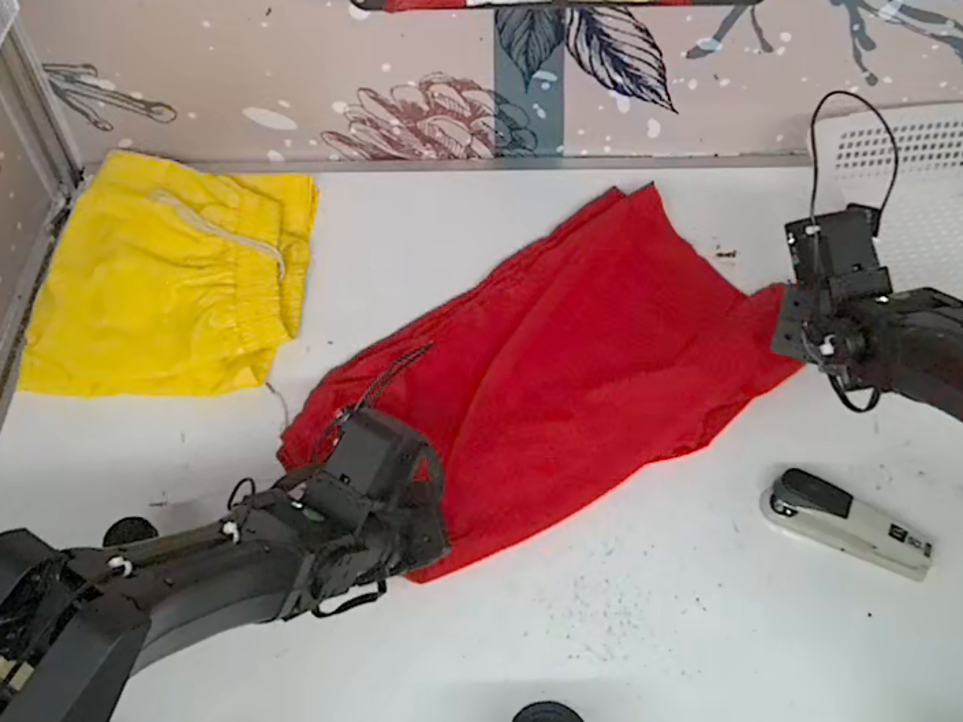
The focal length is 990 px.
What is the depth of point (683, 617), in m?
0.878
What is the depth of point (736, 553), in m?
0.919
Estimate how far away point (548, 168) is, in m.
1.311
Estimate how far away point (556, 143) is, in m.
1.280
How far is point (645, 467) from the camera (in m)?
0.953
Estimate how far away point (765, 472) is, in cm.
96.3
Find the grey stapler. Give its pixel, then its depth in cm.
(798, 501), 90.2 cm
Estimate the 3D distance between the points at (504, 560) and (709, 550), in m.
0.190
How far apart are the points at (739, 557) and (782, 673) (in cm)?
10.7
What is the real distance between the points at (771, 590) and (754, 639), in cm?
5.0
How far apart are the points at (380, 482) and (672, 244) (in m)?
0.545
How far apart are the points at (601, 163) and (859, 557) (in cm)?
58.7
